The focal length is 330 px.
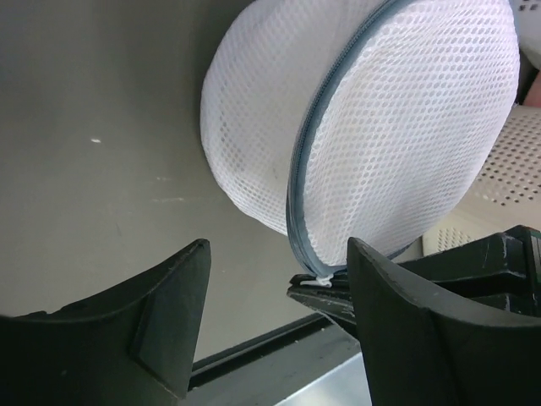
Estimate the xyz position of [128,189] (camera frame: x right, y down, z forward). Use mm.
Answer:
(-95, -9, 214)

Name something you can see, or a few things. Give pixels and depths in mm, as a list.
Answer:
- grey zip [302, 150]: 138 mm
- table [101, 127]: 188 mm

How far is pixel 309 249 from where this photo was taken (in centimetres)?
17.1

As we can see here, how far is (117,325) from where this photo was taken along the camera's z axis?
6.6 cm

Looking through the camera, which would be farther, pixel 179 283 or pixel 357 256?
pixel 357 256

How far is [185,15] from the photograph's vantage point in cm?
18.9

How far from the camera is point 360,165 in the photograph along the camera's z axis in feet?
0.53

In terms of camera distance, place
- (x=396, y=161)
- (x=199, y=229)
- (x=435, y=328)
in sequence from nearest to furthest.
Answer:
(x=435, y=328) → (x=396, y=161) → (x=199, y=229)

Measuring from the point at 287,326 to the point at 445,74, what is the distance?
1.130 feet

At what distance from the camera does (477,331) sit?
0.05 meters

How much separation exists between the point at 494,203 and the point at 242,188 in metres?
0.37

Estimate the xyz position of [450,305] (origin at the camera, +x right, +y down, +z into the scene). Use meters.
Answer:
(0.040, 0.023, 0.074)

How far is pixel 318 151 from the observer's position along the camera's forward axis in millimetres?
142

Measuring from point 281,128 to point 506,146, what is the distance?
1.407 ft

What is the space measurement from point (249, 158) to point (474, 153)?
0.14 meters

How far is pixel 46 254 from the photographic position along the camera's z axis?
199 mm

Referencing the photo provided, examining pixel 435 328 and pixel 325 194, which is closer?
pixel 435 328

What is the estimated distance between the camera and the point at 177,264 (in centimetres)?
10.9
